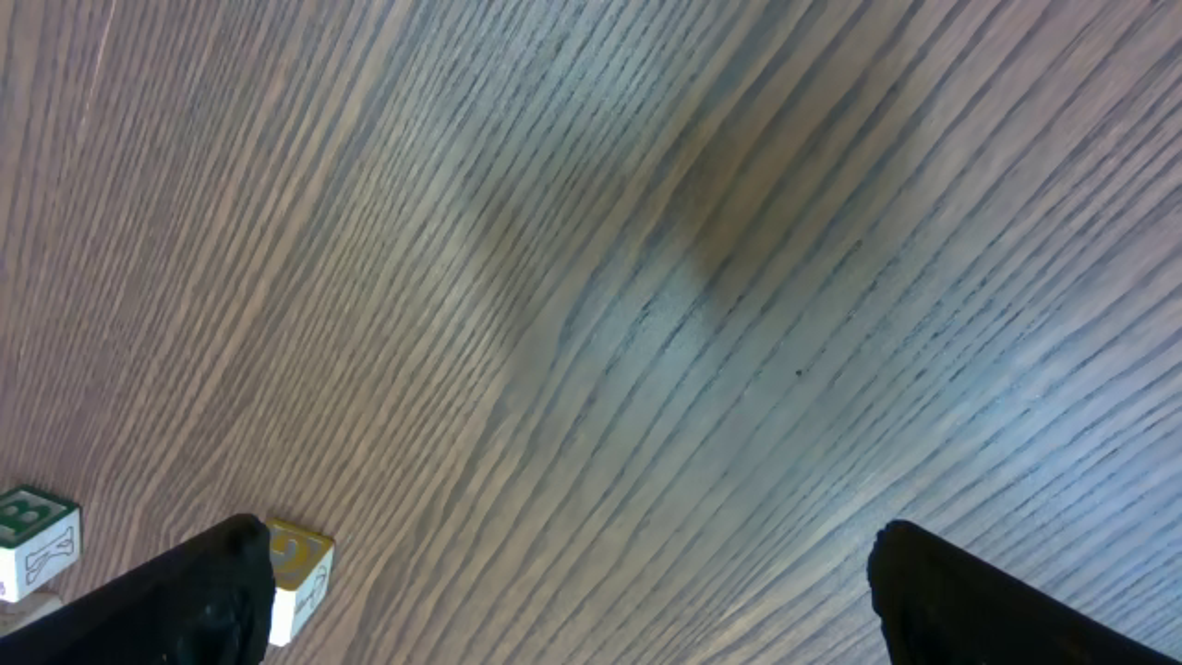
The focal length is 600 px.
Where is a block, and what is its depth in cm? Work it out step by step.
Position in the image: (39, 516)
Opposite edges: (40, 492), (40, 584)
Apparent size = 584 - 492 = 92 px
True size: about 3.9 cm
Depth = focal length * true size / apparent size = 600 * 3.9 / 92 = 25.4 cm
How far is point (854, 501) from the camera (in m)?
0.206
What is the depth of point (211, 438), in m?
0.242
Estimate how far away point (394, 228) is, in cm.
19.8
